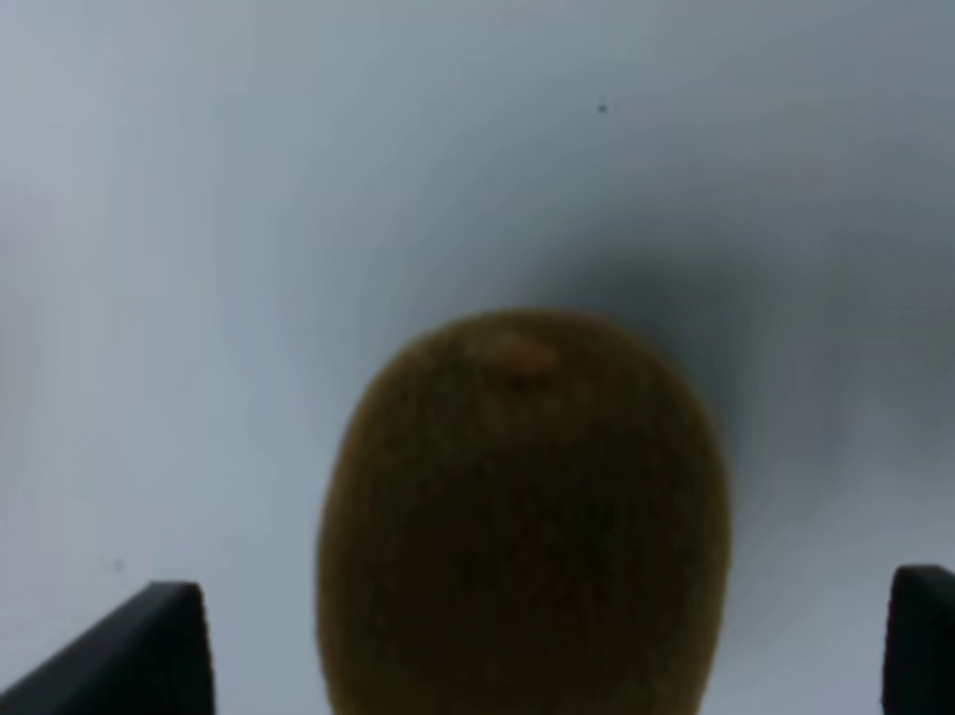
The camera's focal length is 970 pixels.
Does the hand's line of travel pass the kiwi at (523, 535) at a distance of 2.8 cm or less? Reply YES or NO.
YES
